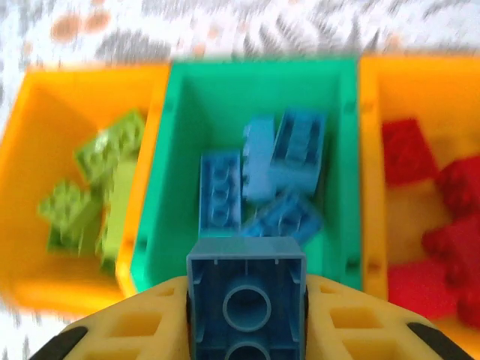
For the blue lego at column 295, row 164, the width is 31 mm.
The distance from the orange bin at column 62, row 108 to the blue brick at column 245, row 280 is 242 mm.
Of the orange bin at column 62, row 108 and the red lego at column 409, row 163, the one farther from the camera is the orange bin.
